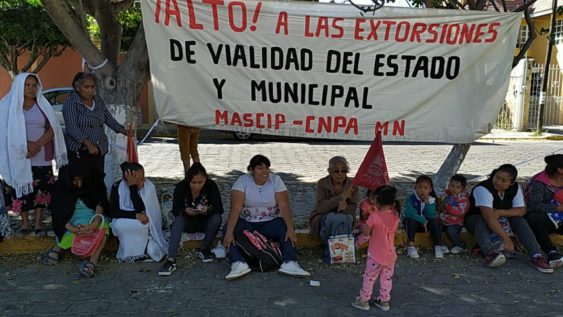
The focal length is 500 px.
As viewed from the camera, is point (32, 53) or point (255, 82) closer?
point (255, 82)

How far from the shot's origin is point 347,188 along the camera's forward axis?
4923 millimetres

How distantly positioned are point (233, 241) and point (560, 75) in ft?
64.2

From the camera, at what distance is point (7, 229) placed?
4874 millimetres

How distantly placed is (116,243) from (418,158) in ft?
26.5

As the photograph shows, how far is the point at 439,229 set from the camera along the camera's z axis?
5060 mm

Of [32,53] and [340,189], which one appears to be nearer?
[340,189]

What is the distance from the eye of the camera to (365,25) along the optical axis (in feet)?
15.7

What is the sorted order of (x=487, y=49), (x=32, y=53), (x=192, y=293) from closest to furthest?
(x=192, y=293), (x=487, y=49), (x=32, y=53)

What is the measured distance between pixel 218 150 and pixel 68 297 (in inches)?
336

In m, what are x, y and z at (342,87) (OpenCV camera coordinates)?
(0.61, -0.70, 4.90)

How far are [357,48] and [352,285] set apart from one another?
2245mm

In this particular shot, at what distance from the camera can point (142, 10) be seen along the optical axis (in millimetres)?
4694

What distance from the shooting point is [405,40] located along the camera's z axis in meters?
4.84

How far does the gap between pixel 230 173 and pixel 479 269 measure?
5.37 metres

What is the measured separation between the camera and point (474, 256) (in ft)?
16.3

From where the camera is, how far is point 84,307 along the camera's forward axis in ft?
12.5

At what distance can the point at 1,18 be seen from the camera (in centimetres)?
1466

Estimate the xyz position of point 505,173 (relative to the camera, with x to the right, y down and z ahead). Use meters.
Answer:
(2.16, 0.14, 4.74)

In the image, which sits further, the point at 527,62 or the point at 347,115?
the point at 527,62

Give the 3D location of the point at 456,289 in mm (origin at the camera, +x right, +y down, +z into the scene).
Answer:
(1474, 1103, 4169)

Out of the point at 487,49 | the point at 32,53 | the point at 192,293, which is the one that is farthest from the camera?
the point at 32,53

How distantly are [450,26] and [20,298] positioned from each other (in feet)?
14.7
